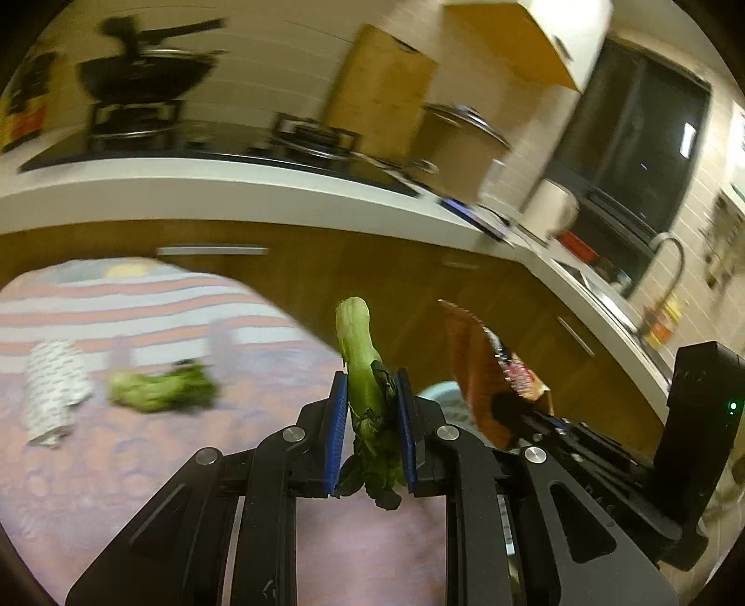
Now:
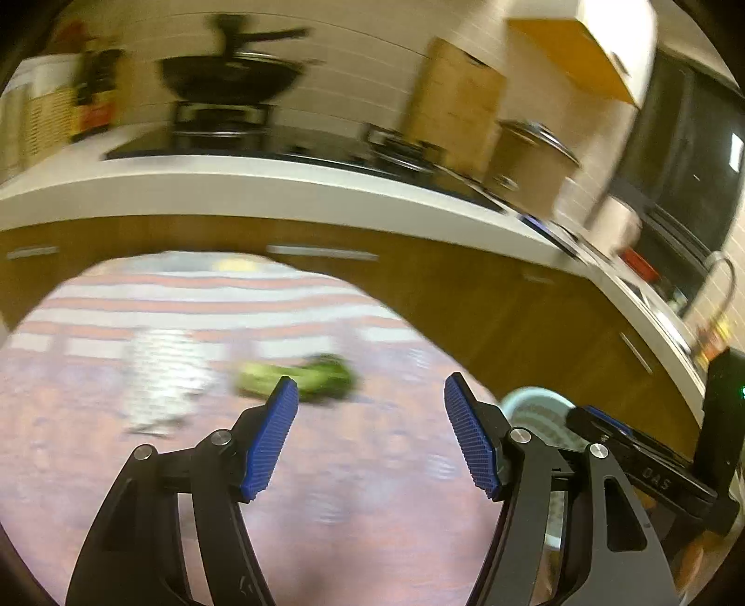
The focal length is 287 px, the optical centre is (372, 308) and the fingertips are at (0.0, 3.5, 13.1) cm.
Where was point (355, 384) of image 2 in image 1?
[218, 390]
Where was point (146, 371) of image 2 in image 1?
[38, 385]
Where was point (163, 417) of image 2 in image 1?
[50, 429]
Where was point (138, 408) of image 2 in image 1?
[33, 420]
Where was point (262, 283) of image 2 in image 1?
[146, 288]
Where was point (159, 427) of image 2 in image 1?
[48, 438]
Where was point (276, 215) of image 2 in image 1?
[170, 215]
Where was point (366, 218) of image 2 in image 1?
[267, 211]
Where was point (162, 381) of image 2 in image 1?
[49, 394]
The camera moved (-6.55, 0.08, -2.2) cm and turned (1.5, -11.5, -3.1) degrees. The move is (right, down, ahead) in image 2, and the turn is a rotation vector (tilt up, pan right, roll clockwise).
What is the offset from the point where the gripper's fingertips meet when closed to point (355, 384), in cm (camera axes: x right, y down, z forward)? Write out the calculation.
In image 1: (218, 390)
Lens distortion: too large to triangulate
Depth ~ 23.9 cm
Right of the camera ~ -1.4 cm
Down from the camera ~ 6.5 cm
Offset = (right, down, depth) - fingertips = (-1.4, 6.5, 23.9) - (0.0, 3.5, 13.1) = (-1.4, 3.0, 10.8) cm
Would closing now pinch that exact spot? no
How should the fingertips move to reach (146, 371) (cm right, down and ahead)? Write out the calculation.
In image 1: (38, 385)
Lens distortion: too large to triangulate
Depth ~ 15.9 cm
Right of the camera ~ -16.6 cm
Down from the camera ~ 4.6 cm
Offset = (right, down, depth) - fingertips = (-16.6, 4.6, 15.9) - (0.0, 3.5, 13.1) = (-16.6, 1.1, 2.8) cm
Would closing now pinch that exact spot? no
